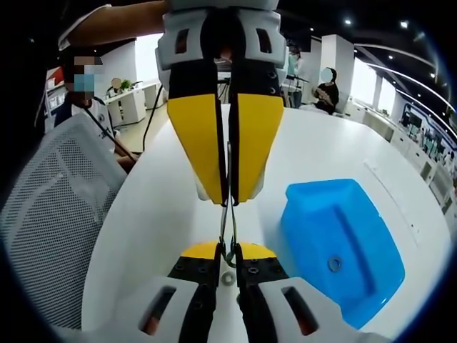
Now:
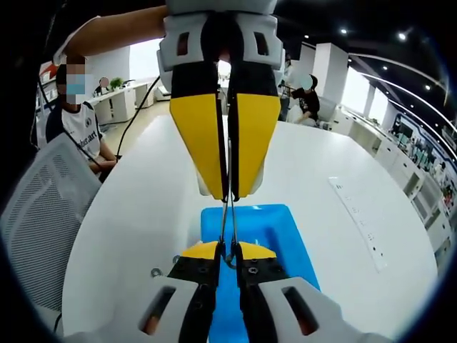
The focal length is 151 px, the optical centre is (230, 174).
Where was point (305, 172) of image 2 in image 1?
[345, 156]
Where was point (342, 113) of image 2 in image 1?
[353, 105]
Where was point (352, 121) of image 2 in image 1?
[364, 112]
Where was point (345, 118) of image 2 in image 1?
[356, 110]
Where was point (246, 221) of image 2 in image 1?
[322, 200]
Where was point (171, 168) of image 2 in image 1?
hidden
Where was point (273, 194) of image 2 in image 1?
[327, 175]
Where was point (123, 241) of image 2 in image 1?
[169, 243]
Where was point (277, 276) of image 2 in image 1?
on the gripper
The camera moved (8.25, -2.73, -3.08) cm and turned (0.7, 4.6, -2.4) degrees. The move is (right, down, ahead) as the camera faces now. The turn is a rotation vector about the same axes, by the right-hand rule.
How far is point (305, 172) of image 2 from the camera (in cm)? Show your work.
Match in image 1: (345, 156)
Lens distortion: too large to triangulate
Estimated depth ≈ 37.1 cm
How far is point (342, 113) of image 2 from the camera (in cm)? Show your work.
Match in image 1: (353, 105)
Lens distortion: too large to triangulate
Estimated depth ≈ 227.4 cm
